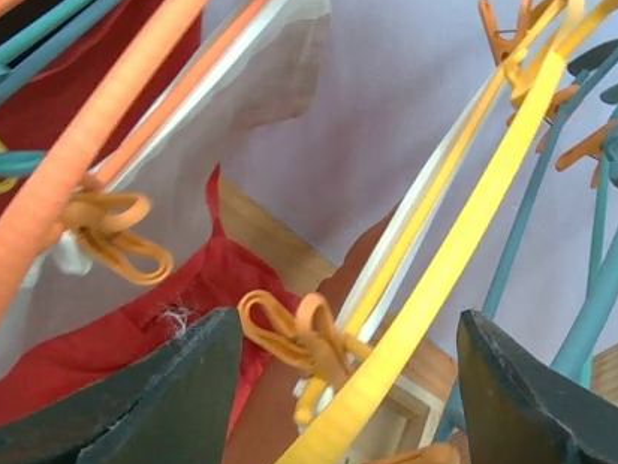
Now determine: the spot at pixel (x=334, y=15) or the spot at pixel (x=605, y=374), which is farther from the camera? The spot at pixel (x=334, y=15)
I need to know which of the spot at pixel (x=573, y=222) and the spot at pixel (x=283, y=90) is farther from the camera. The spot at pixel (x=573, y=222)
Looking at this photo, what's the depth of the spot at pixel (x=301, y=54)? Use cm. 47.2 cm
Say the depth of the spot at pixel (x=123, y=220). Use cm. 22.6 cm
